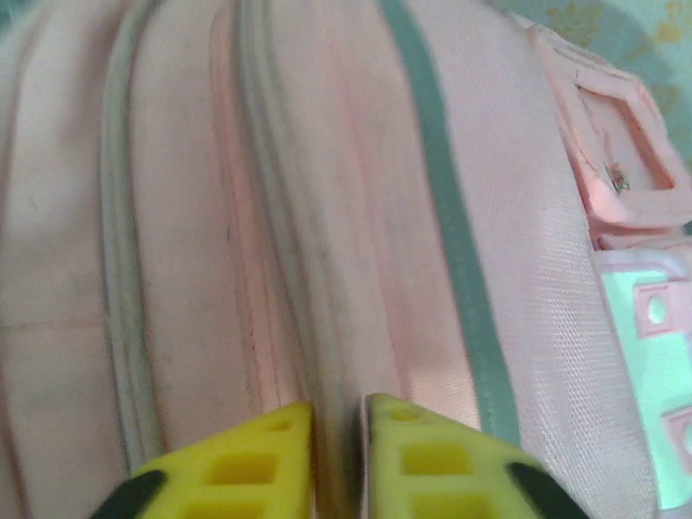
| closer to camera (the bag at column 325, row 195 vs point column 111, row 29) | the bag at column 325, row 195 |
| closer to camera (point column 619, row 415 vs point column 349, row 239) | point column 349, row 239 |
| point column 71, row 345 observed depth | 11 centimeters |
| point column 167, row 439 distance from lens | 10 centimeters |
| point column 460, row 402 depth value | 12 centimeters |
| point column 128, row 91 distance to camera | 12 centimeters |
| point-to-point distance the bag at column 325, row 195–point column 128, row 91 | 7 centimeters |
